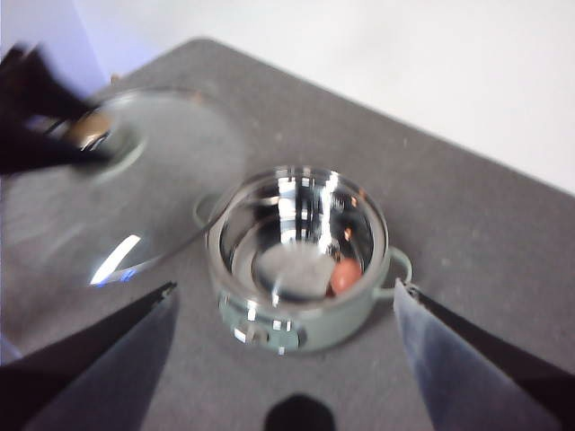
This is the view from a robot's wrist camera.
From where the picture was taken, the egg near [345, 274] is about 54.6 cm away.
From where the picture was taken, point [472, 114] is about 78.1 cm away.
From where the picture was taken, point [142, 235] is about 68.7 cm away.
From where the picture was taken, point [506, 326] is about 59.2 cm away.
From where the picture was taken, point [84, 416] is about 7.8 cm away.
